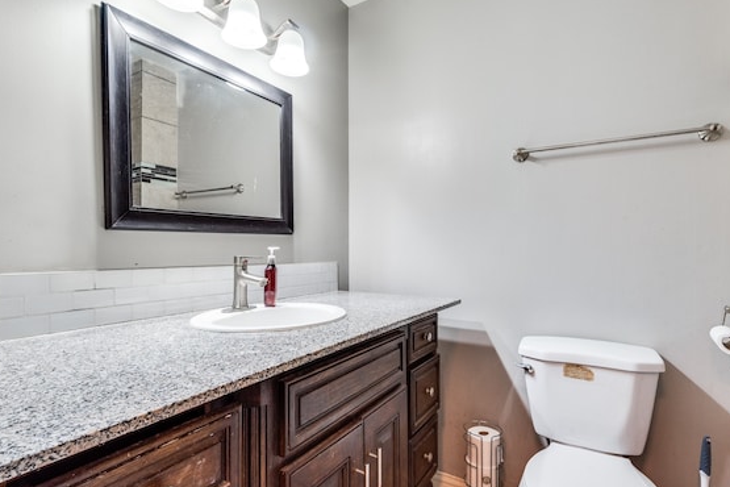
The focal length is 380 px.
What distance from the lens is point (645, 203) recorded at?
1.41m

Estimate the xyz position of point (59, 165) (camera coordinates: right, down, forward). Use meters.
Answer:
(-0.79, -0.20, 0.94)

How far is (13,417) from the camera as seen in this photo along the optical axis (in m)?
0.46

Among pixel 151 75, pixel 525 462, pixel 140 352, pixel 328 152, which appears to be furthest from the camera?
pixel 328 152

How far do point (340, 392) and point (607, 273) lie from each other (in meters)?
1.13

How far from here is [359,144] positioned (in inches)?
80.2

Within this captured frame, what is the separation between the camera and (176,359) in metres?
0.72

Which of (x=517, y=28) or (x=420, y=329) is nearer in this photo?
(x=420, y=329)

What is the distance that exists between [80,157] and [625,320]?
1843 mm

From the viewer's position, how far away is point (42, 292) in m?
0.89

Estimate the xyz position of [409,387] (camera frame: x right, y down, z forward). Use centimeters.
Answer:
(15, 50, 129)

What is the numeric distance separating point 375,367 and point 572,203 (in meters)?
1.03

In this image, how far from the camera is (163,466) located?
0.55 metres

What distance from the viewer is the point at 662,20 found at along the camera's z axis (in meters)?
1.39

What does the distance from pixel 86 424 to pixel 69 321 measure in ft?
2.09

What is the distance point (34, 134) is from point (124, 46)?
0.36m

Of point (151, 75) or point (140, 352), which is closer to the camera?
point (140, 352)

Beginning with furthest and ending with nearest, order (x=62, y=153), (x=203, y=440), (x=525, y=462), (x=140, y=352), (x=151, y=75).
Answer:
1. (x=525, y=462)
2. (x=151, y=75)
3. (x=62, y=153)
4. (x=140, y=352)
5. (x=203, y=440)

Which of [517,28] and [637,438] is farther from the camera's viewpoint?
[517,28]

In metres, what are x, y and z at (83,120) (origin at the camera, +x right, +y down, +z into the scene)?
(-0.76, -0.33, 0.99)

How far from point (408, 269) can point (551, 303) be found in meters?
0.63

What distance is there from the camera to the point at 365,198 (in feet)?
6.59

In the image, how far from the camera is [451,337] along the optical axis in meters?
1.75
